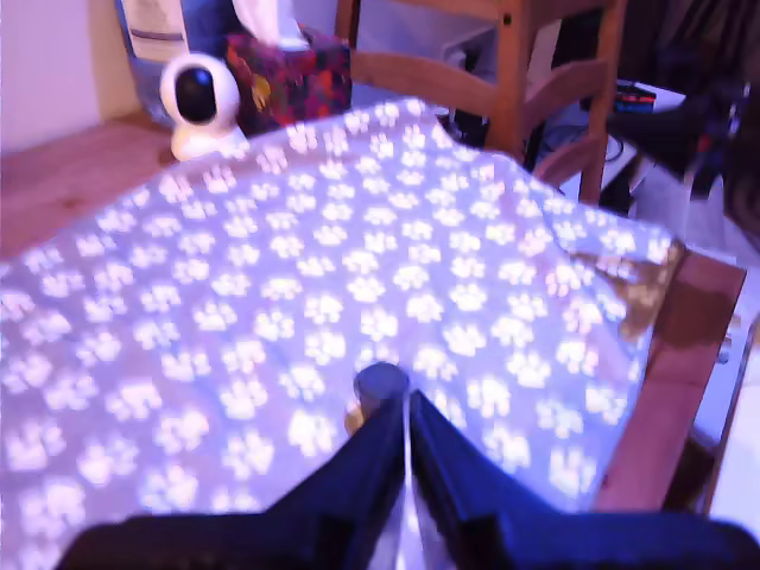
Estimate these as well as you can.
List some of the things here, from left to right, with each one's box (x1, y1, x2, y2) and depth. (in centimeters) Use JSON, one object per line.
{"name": "white security camera", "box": [160, 53, 245, 160], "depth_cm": 56.3}
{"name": "floral tissue box", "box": [227, 26, 352, 135], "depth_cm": 59.6}
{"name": "wooden chair", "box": [336, 0, 627, 204], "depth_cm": 70.3}

